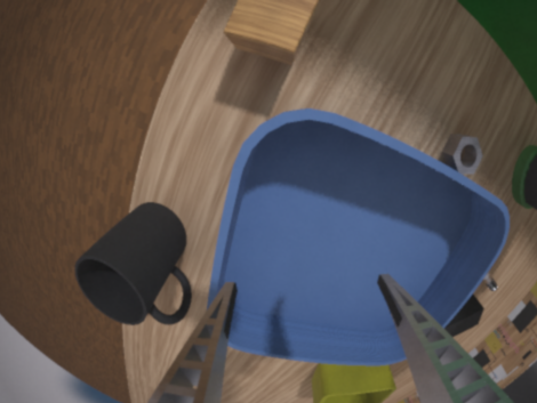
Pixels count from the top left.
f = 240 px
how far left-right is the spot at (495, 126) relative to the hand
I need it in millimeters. Maybe 234 mm to the right.
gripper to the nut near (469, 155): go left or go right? Hmm, right.
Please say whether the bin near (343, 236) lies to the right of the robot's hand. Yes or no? yes
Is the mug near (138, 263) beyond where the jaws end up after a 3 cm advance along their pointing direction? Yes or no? yes
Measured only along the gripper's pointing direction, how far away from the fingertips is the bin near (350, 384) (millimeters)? Roughly 74 mm.
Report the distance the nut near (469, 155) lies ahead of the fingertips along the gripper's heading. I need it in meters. Estimated 0.120 m.
